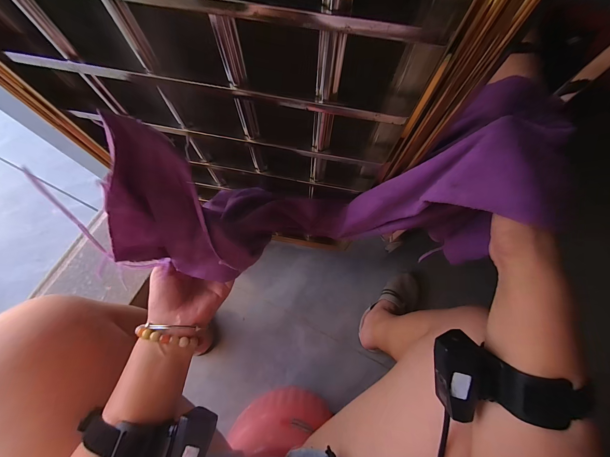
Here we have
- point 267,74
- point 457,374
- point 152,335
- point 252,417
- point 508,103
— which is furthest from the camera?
point 252,417

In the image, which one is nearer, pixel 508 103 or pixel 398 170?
pixel 508 103

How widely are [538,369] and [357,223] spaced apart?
0.20 metres

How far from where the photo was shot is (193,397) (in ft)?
1.98

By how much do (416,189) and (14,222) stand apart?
3.591 feet

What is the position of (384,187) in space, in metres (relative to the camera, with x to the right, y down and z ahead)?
(0.081, -0.042, 0.273)

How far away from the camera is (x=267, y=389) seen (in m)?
0.63

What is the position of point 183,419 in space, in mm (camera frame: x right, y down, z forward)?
(-117, 184, 255)

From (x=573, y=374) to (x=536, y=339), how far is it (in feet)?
0.11

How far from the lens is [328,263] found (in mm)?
710

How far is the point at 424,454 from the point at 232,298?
1.695 ft

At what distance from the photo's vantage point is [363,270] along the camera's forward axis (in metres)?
0.71

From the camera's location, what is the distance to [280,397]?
1.897ft

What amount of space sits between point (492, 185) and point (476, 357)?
0.451 ft

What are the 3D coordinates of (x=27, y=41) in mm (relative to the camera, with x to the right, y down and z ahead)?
(-236, -159, 225)

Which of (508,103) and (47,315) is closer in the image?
(508,103)

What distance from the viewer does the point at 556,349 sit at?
19.3cm

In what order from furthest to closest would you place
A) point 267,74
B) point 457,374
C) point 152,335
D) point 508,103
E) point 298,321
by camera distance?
point 298,321
point 152,335
point 267,74
point 457,374
point 508,103

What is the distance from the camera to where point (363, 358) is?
2.100 ft

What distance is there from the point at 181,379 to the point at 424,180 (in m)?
0.31

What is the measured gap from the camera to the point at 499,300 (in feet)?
0.75

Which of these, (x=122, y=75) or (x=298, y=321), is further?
(x=298, y=321)

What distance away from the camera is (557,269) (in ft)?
0.62
